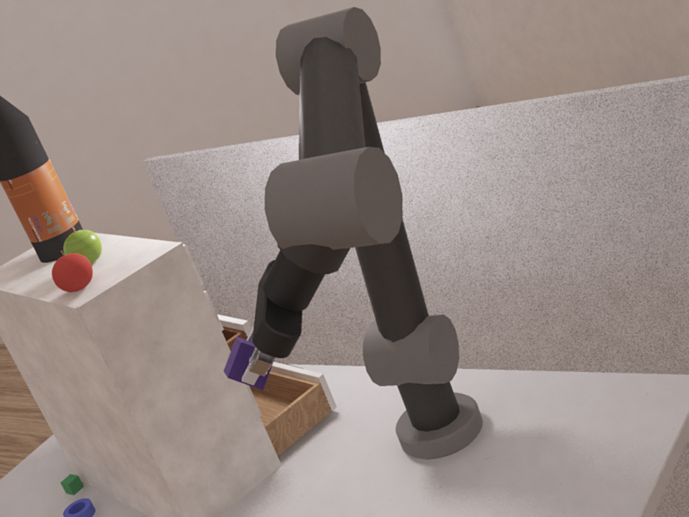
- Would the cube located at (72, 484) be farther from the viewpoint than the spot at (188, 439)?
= yes
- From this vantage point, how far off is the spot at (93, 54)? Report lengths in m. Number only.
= 4.67
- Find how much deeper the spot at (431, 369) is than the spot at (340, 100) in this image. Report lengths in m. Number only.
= 0.28
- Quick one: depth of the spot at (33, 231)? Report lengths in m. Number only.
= 1.74
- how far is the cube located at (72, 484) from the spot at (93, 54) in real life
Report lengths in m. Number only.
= 3.13
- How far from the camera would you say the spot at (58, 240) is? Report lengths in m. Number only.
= 1.74
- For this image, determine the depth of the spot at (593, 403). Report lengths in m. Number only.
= 1.61
